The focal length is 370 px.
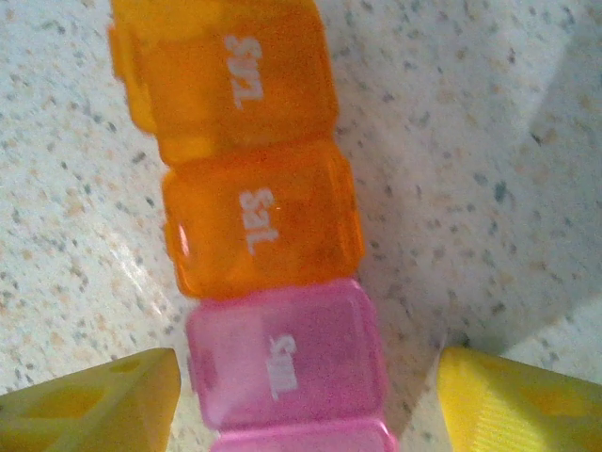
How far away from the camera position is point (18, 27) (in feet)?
0.349

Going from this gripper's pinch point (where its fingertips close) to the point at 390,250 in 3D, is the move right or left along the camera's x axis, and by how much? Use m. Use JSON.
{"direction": "right", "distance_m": 0.021}

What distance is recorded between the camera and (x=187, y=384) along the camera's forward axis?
0.101 m

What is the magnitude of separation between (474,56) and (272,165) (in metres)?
0.062

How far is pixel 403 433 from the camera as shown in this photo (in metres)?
0.095

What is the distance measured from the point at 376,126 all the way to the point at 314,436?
75 mm

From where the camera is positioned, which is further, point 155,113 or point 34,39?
point 34,39

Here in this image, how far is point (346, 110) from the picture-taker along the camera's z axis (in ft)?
0.317

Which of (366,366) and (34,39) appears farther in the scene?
(34,39)

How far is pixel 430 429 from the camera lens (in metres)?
0.094

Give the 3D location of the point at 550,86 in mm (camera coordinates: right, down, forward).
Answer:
(62, -36, 91)

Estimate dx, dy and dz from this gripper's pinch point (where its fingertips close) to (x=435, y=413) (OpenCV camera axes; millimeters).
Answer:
(33, 13, 1)

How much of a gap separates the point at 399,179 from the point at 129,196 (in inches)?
2.90

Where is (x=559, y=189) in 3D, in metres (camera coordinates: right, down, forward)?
(0.064, -0.010, 0.091)

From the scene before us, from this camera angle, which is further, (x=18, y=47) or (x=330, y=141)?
(x=18, y=47)

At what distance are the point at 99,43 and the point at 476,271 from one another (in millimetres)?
121

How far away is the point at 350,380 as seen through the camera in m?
0.075

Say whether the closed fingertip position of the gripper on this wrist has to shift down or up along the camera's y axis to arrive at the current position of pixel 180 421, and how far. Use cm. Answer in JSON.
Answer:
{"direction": "down", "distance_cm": 1.8}

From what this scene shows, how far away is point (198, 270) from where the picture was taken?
3.04 inches

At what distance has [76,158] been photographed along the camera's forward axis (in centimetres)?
10.4

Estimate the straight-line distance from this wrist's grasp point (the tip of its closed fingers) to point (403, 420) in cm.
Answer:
2.9

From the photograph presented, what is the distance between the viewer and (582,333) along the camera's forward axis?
9.0 cm

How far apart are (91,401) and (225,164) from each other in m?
0.053

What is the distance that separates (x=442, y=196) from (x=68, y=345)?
111 mm

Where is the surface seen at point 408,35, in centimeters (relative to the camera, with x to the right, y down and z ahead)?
(2.8, -5.0, 9.5)
